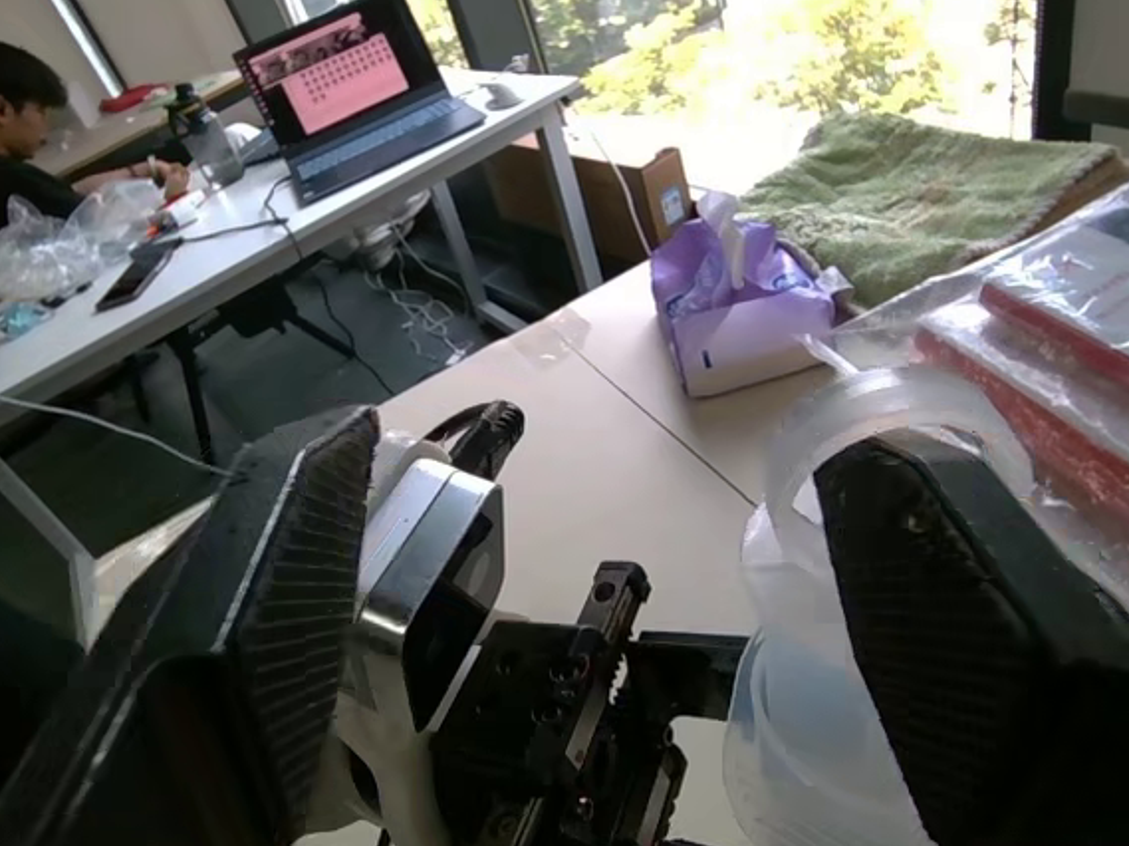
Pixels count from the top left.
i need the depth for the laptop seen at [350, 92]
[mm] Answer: That's 1452 mm.
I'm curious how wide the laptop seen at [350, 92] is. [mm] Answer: Best guess: 327 mm.
